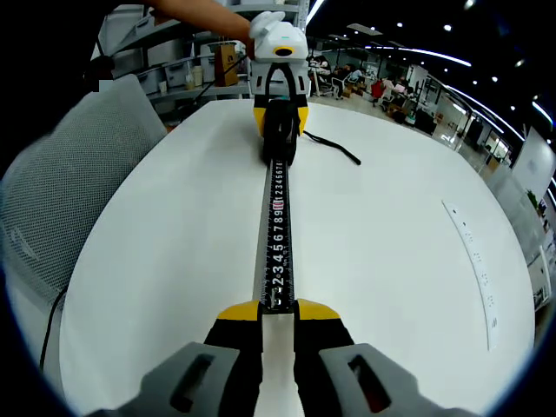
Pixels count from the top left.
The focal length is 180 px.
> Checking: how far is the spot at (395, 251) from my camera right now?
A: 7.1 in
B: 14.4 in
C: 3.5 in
A
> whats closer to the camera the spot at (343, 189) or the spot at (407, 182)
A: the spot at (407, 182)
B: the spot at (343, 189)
B
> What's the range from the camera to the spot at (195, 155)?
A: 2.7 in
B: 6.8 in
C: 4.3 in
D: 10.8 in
D
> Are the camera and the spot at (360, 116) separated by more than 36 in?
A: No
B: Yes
A
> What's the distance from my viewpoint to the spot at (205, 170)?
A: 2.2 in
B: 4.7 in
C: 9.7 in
C
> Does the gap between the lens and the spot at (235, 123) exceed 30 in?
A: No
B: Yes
A
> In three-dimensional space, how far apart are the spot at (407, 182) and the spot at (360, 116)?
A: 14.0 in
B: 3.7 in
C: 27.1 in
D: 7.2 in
A
